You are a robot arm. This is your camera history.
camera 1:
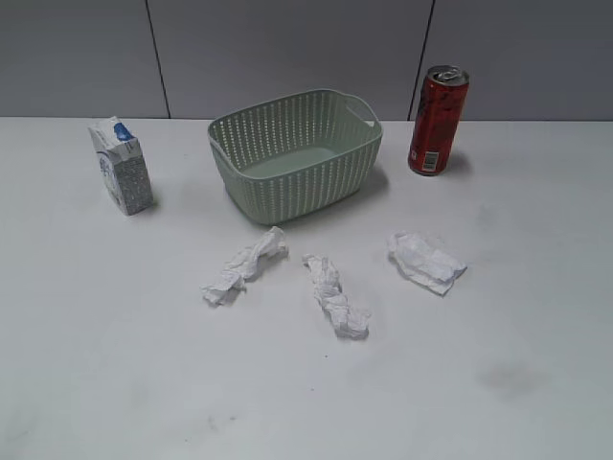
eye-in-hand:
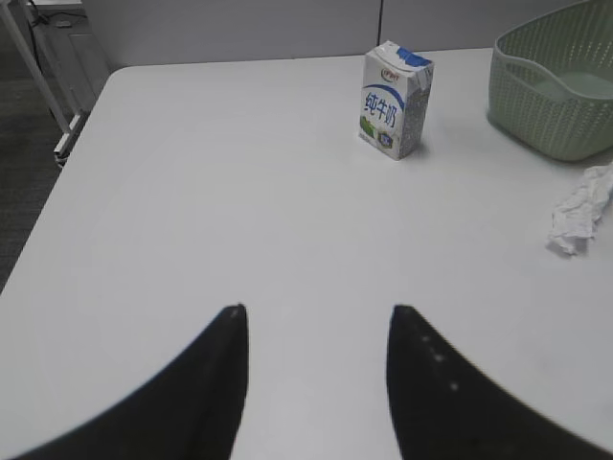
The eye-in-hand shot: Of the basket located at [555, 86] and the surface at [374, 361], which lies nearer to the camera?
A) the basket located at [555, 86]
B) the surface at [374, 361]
B
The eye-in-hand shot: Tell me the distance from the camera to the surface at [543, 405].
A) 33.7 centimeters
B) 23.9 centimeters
A
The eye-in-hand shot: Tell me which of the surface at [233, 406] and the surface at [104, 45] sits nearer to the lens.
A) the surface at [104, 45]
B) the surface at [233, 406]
B
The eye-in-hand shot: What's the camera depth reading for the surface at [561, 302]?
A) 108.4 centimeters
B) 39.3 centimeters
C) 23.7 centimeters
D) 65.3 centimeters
B
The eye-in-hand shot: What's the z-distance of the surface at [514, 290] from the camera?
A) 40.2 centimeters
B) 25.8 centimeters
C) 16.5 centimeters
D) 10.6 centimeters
A
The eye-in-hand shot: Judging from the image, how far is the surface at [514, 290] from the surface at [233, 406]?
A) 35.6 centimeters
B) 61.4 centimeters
A
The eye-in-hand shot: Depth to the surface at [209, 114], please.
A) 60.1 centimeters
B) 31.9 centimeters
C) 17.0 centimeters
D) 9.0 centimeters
A
